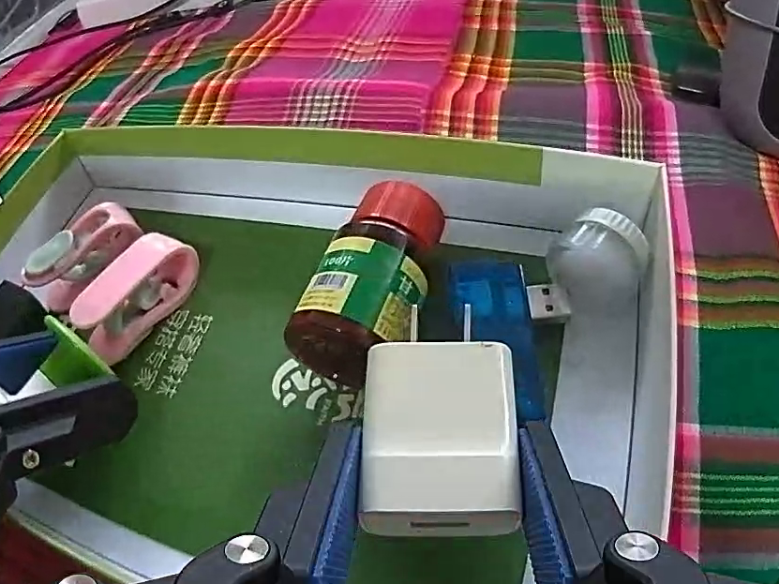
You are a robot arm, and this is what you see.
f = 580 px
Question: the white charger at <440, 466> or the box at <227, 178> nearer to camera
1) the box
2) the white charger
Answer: 2)

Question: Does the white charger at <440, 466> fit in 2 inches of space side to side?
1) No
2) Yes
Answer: 2)

